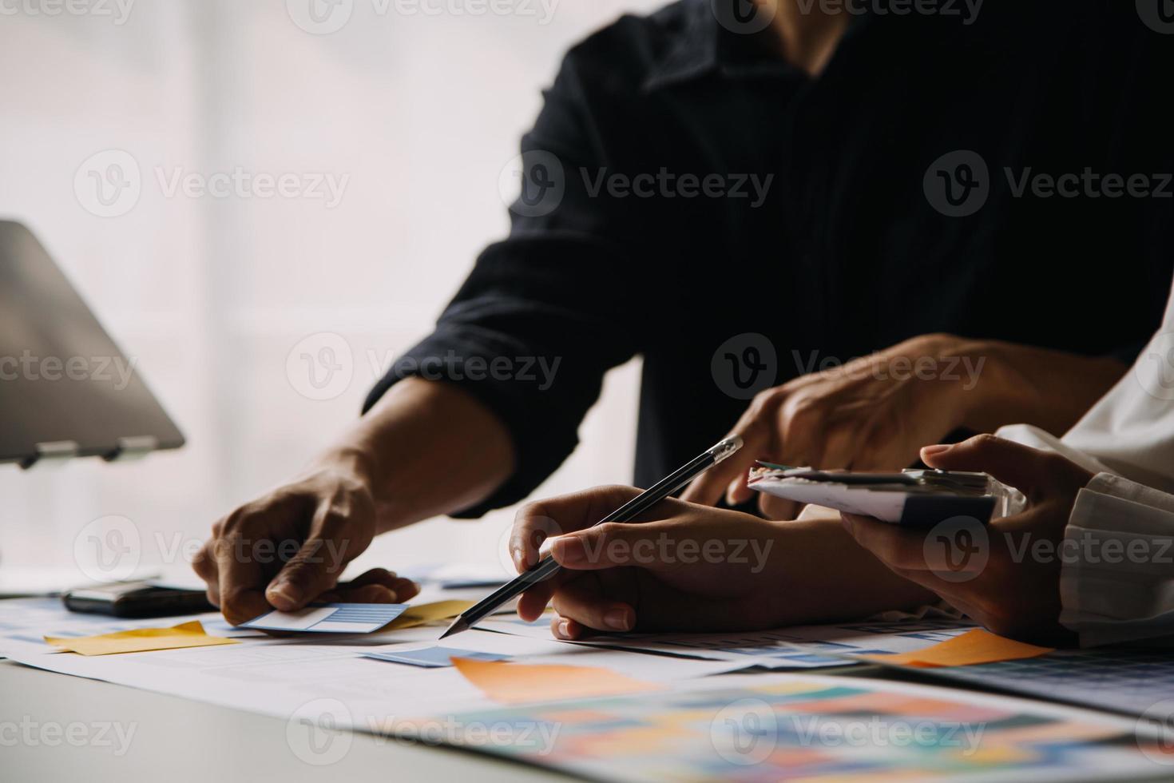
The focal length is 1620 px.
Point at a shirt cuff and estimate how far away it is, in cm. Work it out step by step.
Location: (501, 395)
Opposite edges: (431, 337), (560, 464)
Size in the image = √((560 − 431)² + (464 − 337)²) = 181 px
True size ≈ 15.2 cm
Depth = focal length × true size / size in the image = 1620 × 15.2 / 181 = 136.0 cm
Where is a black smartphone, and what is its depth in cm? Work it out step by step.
Location: (136, 600)
Opposite edges: (61, 598), (214, 607)
Size in the image = √((214 − 61)² + (607 − 598)²) = 153 px
True size ≈ 10.2 cm
Depth = focal length × true size / size in the image = 1620 × 10.2 / 153 = 108.0 cm
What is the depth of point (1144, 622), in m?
0.852
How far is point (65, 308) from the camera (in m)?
1.329
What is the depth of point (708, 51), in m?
1.559
